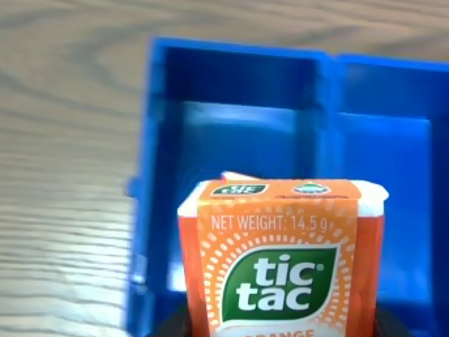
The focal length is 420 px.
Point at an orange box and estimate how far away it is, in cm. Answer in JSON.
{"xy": [281, 237], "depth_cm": 7.6}
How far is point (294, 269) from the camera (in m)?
0.077
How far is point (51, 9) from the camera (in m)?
0.314
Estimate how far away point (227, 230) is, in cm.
7.5
